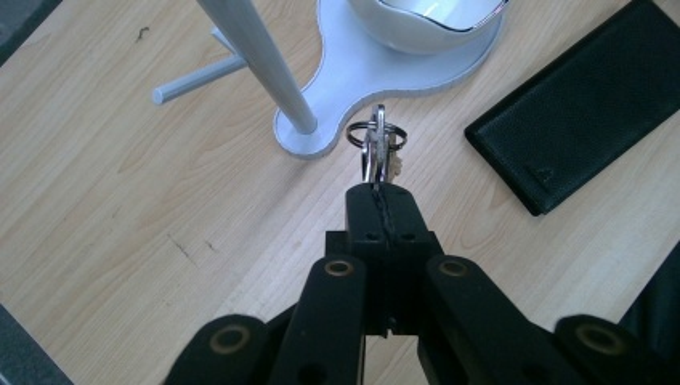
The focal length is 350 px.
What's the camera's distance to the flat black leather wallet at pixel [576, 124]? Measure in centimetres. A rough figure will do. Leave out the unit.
28
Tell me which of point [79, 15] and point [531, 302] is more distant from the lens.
point [79, 15]
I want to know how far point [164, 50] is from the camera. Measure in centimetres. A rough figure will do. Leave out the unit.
34
